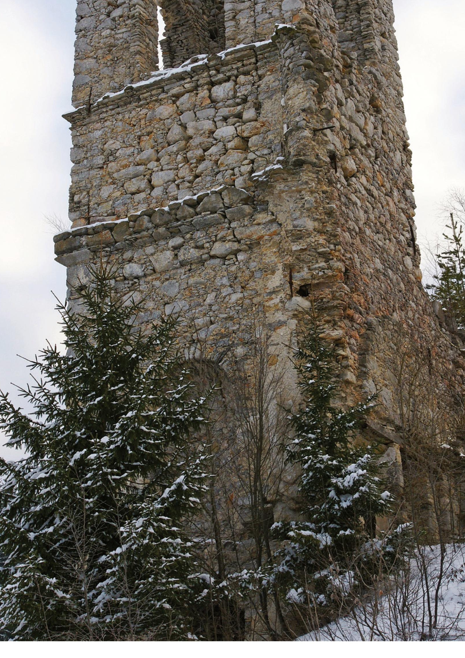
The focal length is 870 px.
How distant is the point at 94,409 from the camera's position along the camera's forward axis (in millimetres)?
6317

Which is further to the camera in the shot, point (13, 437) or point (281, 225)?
point (281, 225)

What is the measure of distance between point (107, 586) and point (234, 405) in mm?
2464

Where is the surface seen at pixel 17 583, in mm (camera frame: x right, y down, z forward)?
(-1335, 1575, 5556)

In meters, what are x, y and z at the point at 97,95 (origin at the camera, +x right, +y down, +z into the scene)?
(-1.60, -2.77, 10.23)

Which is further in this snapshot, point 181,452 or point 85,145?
point 85,145

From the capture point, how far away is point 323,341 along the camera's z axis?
7.78m

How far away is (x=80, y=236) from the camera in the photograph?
9586mm

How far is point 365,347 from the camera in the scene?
27.4 feet

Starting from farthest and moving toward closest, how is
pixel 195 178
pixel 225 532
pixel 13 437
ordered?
1. pixel 195 178
2. pixel 225 532
3. pixel 13 437

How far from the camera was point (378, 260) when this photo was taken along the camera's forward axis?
942 centimetres

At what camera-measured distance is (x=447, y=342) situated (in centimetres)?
1088

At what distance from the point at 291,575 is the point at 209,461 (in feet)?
3.44

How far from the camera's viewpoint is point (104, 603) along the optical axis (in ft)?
18.4

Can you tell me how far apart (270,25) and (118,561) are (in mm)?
6109

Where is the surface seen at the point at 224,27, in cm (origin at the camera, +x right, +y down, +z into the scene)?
(-11, -395, 1123)

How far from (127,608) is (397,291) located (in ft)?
17.7

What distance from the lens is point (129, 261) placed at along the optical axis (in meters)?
9.24

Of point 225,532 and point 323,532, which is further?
point 225,532

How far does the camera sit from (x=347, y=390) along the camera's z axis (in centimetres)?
778

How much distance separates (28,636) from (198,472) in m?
1.49

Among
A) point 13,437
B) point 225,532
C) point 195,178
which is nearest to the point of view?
point 13,437

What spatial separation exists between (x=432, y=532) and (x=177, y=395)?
3.35 metres
